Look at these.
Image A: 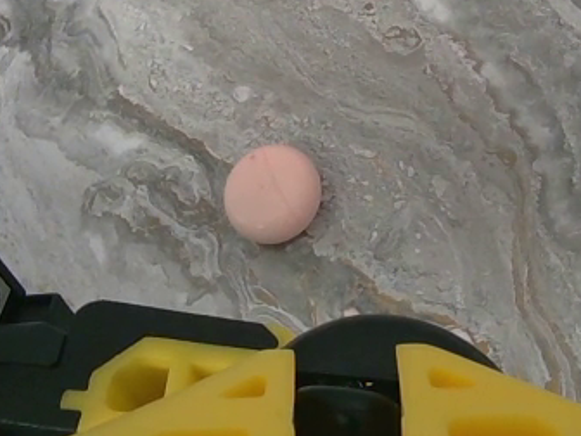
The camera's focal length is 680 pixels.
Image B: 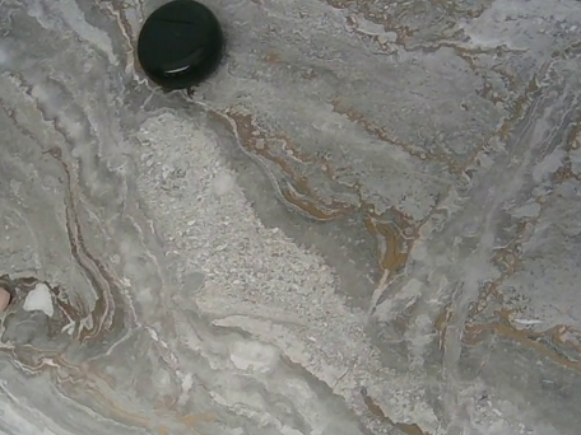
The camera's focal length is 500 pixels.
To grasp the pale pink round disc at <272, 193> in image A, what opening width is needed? Roughly 4.8 centimetres
